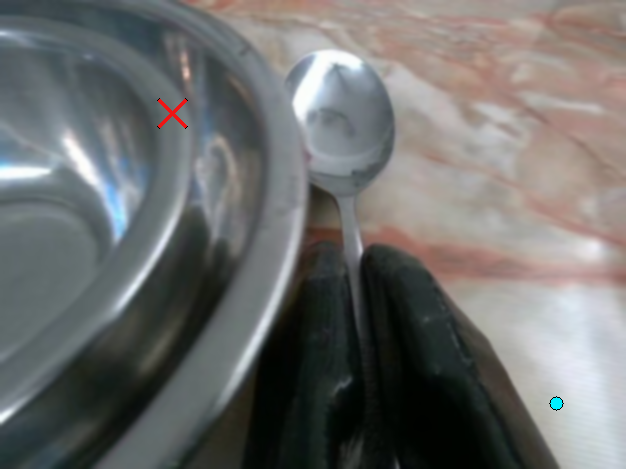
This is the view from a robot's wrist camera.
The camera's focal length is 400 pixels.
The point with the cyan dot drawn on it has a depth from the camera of 3.7 inches.
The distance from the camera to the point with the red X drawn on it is 3.7 inches.
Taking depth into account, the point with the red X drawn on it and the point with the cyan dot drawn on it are 4.6 inches apart.
